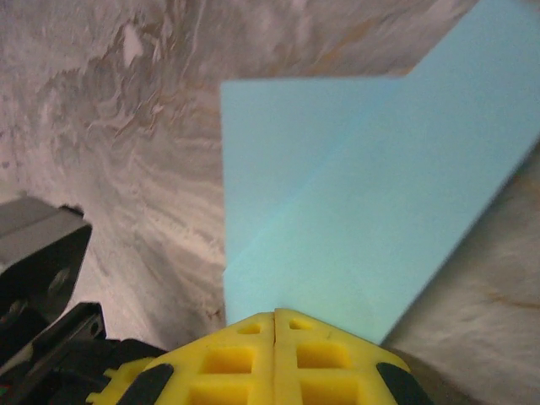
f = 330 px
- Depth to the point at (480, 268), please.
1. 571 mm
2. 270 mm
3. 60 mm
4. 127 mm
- 3. 60 mm
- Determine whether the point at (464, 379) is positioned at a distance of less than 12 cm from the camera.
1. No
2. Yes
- 2. Yes
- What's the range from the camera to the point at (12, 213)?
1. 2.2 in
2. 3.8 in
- 2. 3.8 in
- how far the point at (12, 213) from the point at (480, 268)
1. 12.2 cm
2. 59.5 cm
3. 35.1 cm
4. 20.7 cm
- 1. 12.2 cm
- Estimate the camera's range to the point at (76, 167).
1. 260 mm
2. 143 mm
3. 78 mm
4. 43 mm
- 1. 260 mm
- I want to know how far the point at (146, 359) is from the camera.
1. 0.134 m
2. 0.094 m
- 1. 0.134 m
